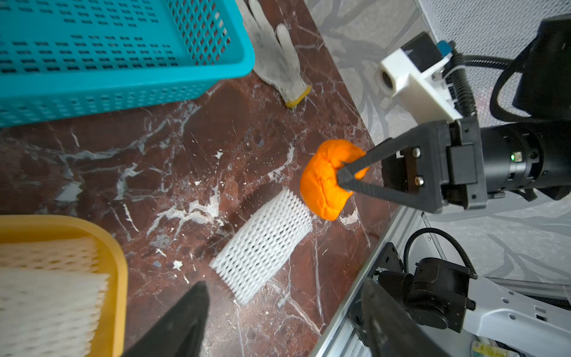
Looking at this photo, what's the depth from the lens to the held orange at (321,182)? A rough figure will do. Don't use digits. nineteen centimetres
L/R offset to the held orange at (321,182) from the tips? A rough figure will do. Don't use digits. right: four centimetres
